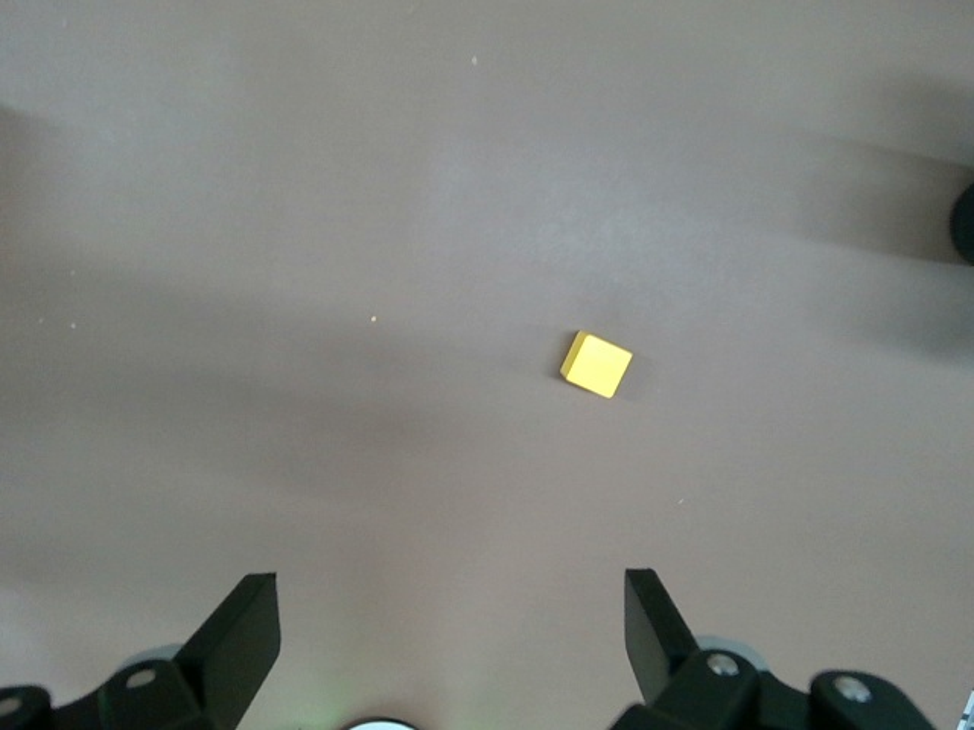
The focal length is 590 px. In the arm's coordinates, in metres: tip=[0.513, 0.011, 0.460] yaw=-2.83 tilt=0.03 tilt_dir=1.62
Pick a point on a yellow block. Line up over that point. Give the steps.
Yellow block: pixel (597, 364)
Where the gripper would land: (480, 358)
Gap right in the image ≈ 0.118 m
Gap up in the image ≈ -0.003 m
Image right, in the arm's axes = (cos(yaw), sin(yaw)) = (cos(-2.83), sin(-2.83)) = (-0.952, -0.307)
Image up, in the arm's axes = (-sin(yaw), cos(yaw)) = (0.307, -0.952)
Move = gap right × image right + gap up × image up = 0.118 × (-0.952, -0.307) + (-0.003) × (0.307, -0.952) = (-0.113, -0.033) m
Target = tip + move = (0.513, 0.011) + (-0.113, -0.033) = (0.400, -0.022) m
Length of the move = √((-0.113)² + (-0.033)²) = 0.118 m
Lined up before moving (within 0.02 m)? 0.118 ≥ 0.02, so no
